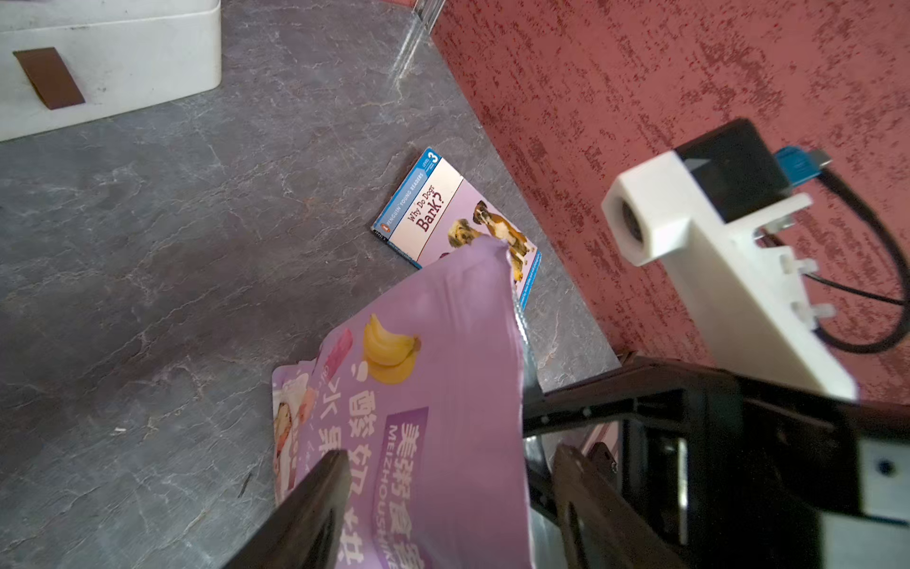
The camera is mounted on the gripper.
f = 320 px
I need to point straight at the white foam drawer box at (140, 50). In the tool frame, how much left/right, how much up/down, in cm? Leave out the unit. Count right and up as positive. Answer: [-24.3, 12.7]
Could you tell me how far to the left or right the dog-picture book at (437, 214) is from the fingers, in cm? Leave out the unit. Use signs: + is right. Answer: -1.8
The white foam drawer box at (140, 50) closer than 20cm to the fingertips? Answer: No.
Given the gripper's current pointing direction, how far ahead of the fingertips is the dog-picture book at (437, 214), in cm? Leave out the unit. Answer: 35.0
